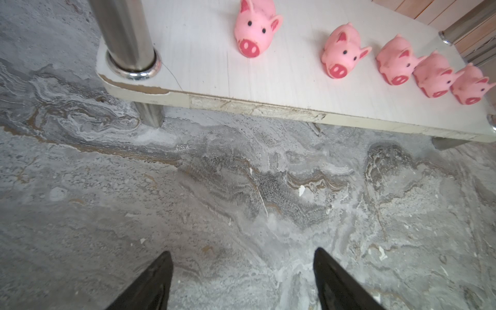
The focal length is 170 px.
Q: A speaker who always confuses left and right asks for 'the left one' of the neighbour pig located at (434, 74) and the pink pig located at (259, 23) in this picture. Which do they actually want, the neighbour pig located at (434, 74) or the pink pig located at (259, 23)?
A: The neighbour pig
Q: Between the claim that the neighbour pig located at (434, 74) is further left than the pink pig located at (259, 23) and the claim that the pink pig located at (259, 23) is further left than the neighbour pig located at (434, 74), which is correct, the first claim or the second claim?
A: The second claim
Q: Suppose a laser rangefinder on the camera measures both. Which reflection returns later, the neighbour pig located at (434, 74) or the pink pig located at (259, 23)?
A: The neighbour pig
